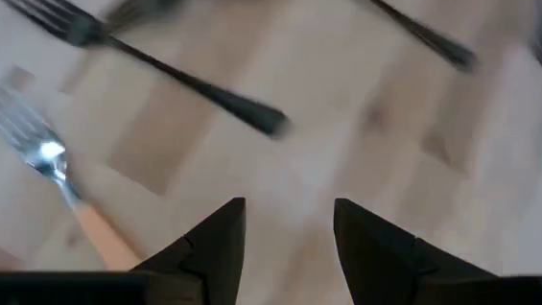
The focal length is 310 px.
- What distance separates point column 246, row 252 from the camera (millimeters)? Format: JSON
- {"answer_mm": 193}
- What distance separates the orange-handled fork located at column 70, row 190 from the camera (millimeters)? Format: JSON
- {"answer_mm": 188}
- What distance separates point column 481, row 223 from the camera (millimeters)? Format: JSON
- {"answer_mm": 213}
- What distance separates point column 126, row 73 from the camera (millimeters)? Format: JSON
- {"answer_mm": 209}
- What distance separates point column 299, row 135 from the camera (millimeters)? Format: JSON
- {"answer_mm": 212}
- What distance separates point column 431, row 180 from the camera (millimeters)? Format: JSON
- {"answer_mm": 215}
